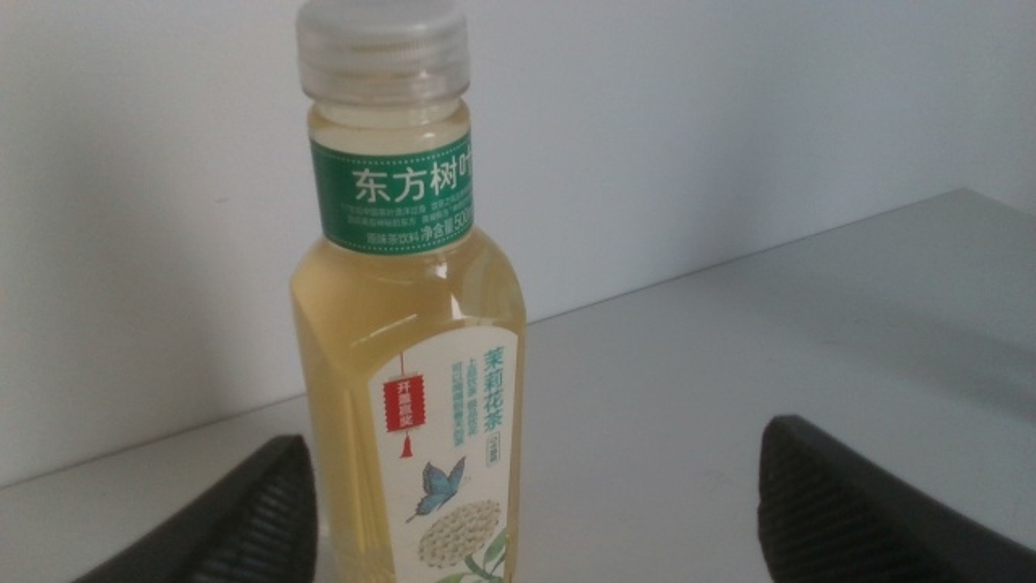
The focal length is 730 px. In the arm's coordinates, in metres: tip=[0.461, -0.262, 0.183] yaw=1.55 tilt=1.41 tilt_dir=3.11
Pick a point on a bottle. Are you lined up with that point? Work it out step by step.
Bottle: pixel (405, 323)
Going straight down, the gripper lands: below the image
Gap right in the image ≈ -0.031 m
Gap up in the image ≈ 0.065 m
Image right, in the arm's axes = (cos(yaw), sin(yaw)) = (cos(1.55), sin(1.55)) = (0.021, 1.000)
Image up, in the arm's axes = (-sin(yaw), cos(yaw)) = (-1.000, 0.021)
Move = gap right × image right + gap up × image up = -0.031 × (0.021, 1.000) + 0.065 × (-1.000, 0.021) = (-0.066, -0.030) m
Goal = tip + move = (0.461, -0.262) + (-0.066, -0.030) = (0.395, -0.292) m
Length of the move = √((-0.066)² + (-0.030)²) = 0.072 m
Lined up (within 0.02 m)? 0.072 ≥ 0.02, so no
